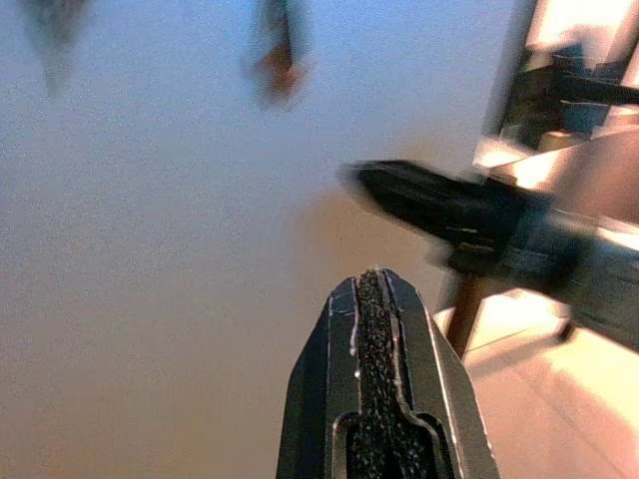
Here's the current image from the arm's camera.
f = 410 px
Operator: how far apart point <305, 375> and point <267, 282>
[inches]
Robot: 10.1
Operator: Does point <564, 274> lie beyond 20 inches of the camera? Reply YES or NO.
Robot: NO.
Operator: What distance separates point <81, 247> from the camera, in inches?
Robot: 10.3
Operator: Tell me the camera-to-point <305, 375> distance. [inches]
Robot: 3.0
